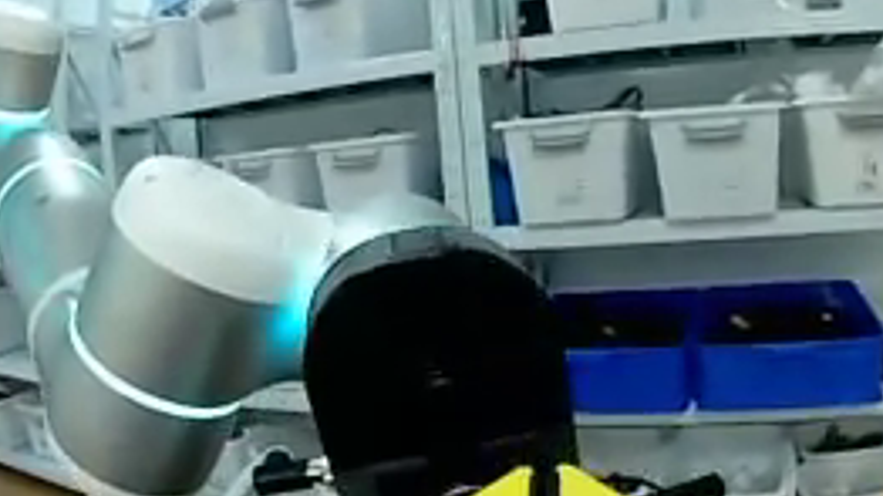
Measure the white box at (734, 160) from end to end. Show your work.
Real size: about 24.7 cm
Edges: (657, 168), (778, 156)
Size in the image = sqrt((778 - 657)^2 + (168 - 156)^2) = 122 px
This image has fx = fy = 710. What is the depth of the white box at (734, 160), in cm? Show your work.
Depth = focal length * real size / size in the image = 710 * 24.7 / 122 = 143.7 cm
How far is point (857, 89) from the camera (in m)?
1.240
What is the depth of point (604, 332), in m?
1.837
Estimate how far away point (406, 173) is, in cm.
167.8
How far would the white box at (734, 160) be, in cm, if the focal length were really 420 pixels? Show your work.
Depth = focal length * real size / size in the image = 420 * 24.7 / 122 = 85.0 cm
